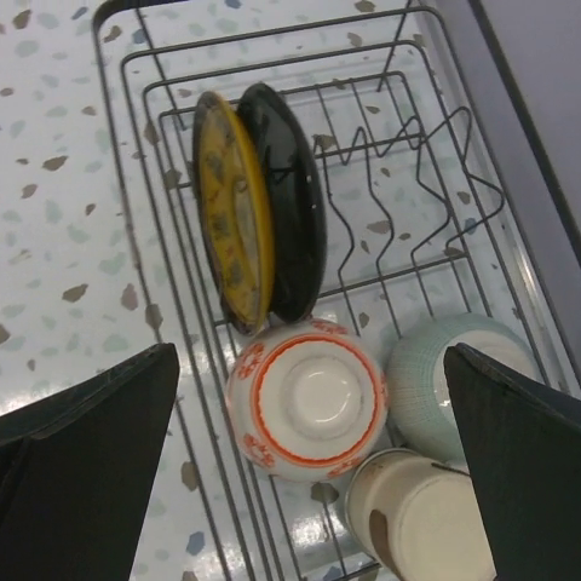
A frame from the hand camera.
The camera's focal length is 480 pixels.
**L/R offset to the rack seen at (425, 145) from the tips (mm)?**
100 right

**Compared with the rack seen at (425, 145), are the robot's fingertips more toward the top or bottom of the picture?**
bottom

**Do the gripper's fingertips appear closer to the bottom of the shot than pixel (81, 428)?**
no

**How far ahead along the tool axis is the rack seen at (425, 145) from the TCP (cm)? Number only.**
29.1

